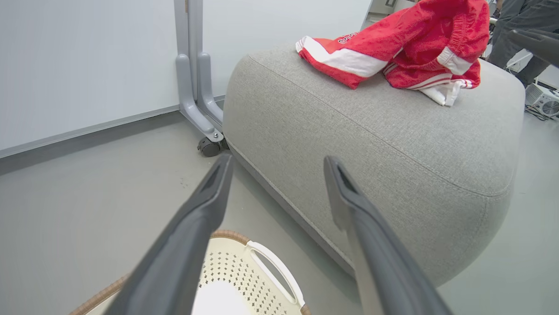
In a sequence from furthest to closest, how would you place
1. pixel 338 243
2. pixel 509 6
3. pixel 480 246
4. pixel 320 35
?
pixel 509 6 > pixel 320 35 > pixel 338 243 > pixel 480 246

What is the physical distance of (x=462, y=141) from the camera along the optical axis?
0.318 m

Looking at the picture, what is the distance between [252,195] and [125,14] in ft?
1.697

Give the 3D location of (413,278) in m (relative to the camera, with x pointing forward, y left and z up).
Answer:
(0.055, -0.032, -0.029)

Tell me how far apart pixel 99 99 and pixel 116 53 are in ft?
0.402

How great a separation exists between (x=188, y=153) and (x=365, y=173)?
1.688 ft

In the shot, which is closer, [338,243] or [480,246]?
[480,246]

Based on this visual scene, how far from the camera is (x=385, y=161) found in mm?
317

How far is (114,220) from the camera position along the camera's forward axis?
0.477 metres

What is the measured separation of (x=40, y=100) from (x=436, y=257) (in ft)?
2.574

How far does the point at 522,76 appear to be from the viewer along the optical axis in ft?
5.220

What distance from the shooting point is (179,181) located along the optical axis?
23.12 inches

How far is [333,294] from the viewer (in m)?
0.473

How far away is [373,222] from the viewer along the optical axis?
0.232ft

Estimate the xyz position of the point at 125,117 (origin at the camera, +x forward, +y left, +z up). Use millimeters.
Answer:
(610, 427, 111)

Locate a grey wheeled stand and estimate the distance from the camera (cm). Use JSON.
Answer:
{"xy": [193, 83], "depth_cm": 69.2}

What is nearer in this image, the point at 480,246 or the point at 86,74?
the point at 480,246

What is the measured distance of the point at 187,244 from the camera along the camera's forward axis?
0.065 m
